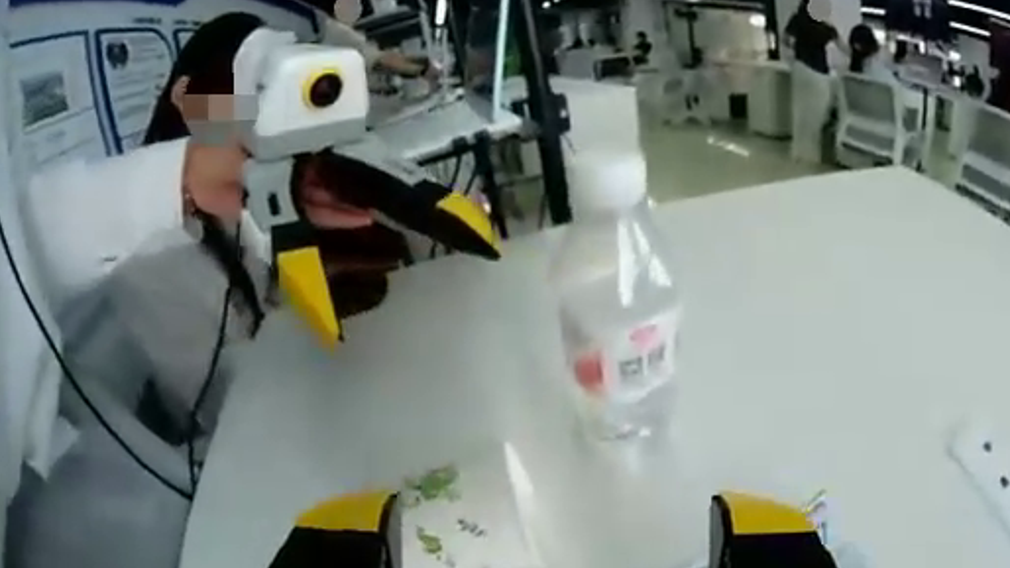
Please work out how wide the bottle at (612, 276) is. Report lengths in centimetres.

Roughly 5.2 centimetres.

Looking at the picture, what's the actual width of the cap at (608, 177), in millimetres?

Roughly 29 millimetres.

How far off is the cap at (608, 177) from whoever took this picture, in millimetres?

Roughly 148 millimetres.

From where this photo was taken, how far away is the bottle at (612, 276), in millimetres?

Roughly 165 millimetres.

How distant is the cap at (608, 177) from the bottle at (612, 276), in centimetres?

Roughly 3.9 centimetres.

